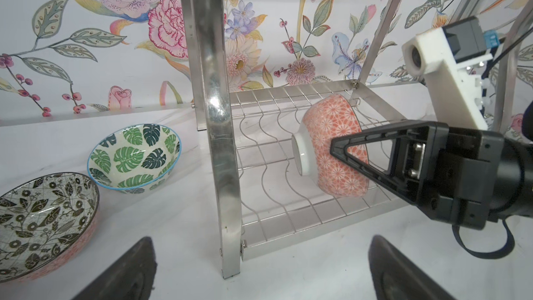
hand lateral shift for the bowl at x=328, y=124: 6.3 cm to the right
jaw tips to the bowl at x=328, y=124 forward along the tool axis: 12.6 cm
